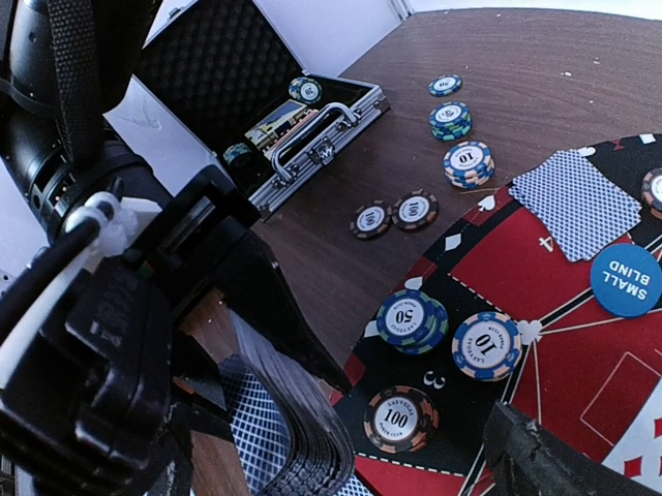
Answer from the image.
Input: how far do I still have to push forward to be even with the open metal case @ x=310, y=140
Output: 32 centimeters forward.
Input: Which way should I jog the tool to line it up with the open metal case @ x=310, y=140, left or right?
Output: That's left.
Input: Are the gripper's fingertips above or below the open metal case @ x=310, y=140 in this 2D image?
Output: In the 2D image, the gripper's fingertips are below the open metal case @ x=310, y=140.
